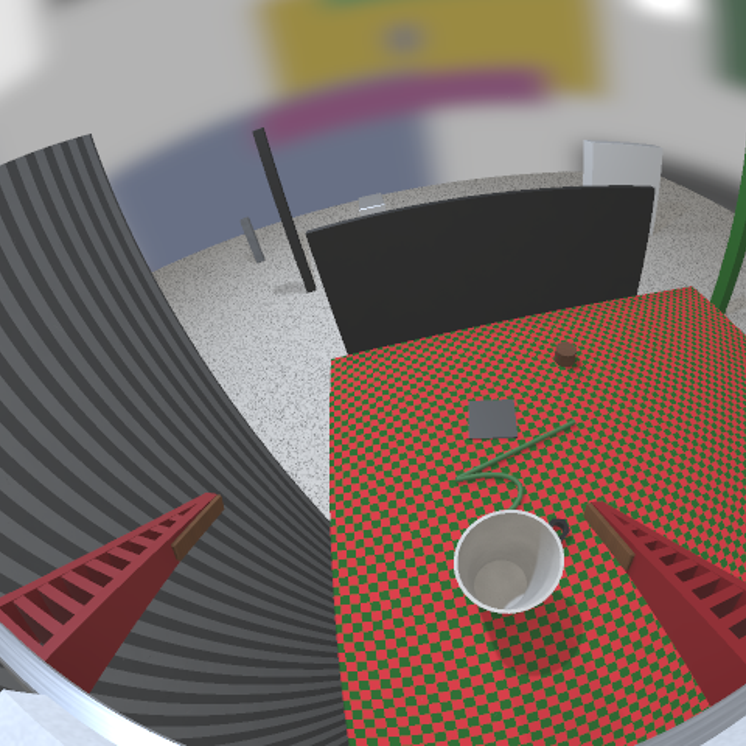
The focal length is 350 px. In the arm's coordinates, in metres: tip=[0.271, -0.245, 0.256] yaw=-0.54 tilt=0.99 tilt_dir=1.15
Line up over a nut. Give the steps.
Nut: at (561, 526)
Where the gripper would land, going straight down: (454, 619)
Offset right in the picture ~ 0.127 m
Offset up in the picture ~ 0.091 m
Picture right, in the arm's axes = (cos(yaw), sin(yaw)) = (cos(-0.54), sin(-0.54)) = (0.858, -0.514)
Picture up, in the arm's axes = (-sin(yaw), cos(yaw)) = (0.514, 0.858)
Move = offset right * picture right + offset up * picture up = 0.127 * (0.858, -0.514) + 0.091 * (0.514, 0.858) = (0.156, 0.013) m
Goal = tip + move = (0.271, -0.245) + (0.156, 0.013) = (0.427, -0.232) m
Distance to move = sqrt(0.156**2 + 0.013**2) = 0.157 m
Lined up before moving (within 0.02 m)? 0.157 >= 0.02, so no
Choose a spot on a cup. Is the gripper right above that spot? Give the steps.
Cup: at (508, 561)
Where the gripper would land, going straight down: (454, 619)
Offset right in the picture ~ 0.061 m
Offset up in the picture ~ 0.059 m
Picture right, in the arm's axes = (cos(yaw), sin(yaw)) = (cos(-0.54), sin(-0.54)) = (0.858, -0.514)
Picture up, in the arm's axes = (-sin(yaw), cos(yaw)) = (0.514, 0.858)
Move = offset right * picture right + offset up * picture up = 0.061 * (0.858, -0.514) + 0.059 * (0.514, 0.858) = (0.083, 0.019) m
Goal = tip + move = (0.271, -0.245) + (0.083, 0.019) = (0.354, -0.226) m
Distance to move = sqrt(0.083**2 + 0.019**2) = 0.085 m
Lined up (within 0.02 m)? 0.085 >= 0.02, so no
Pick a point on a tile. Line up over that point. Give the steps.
Tile: at (491, 420)
Where the gripper would land, going straight down: (454, 619)
Offset right in the picture ~ 0.066 m
Offset up in the picture ~ 0.259 m
Picture right, in the arm's axes = (cos(yaw), sin(yaw)) = (cos(-0.54), sin(-0.54)) = (0.858, -0.514)
Picture up, in the arm's axes = (-sin(yaw), cos(yaw)) = (0.514, 0.858)
Move = offset right * picture right + offset up * picture up = 0.066 * (0.858, -0.514) + 0.259 * (0.514, 0.858) = (0.190, 0.188) m
Goal = tip + move = (0.271, -0.245) + (0.190, 0.188) = (0.461, -0.057) m
Distance to move = sqrt(0.190**2 + 0.188**2) = 0.267 m
Lined up before moving (within 0.02 m)? 0.267 >= 0.02, so no
